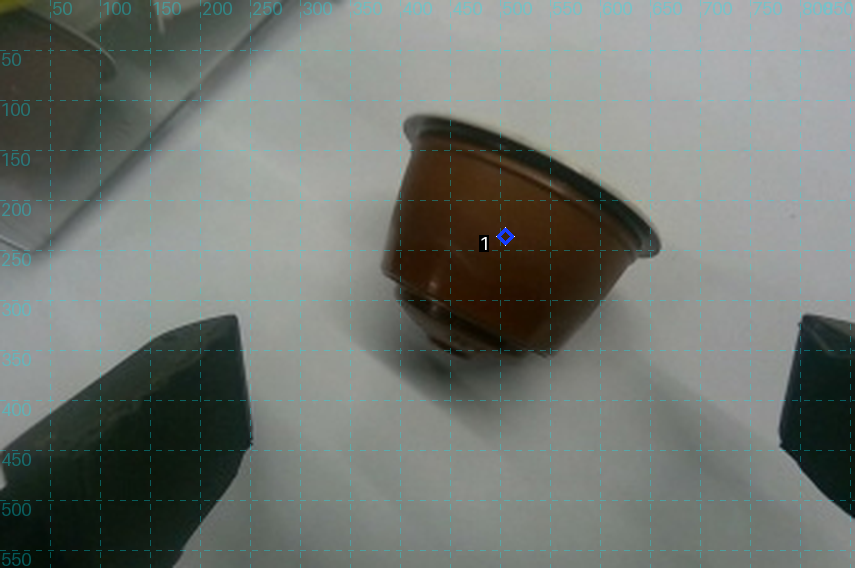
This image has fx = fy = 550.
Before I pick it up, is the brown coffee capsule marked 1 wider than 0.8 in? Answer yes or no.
Yes.
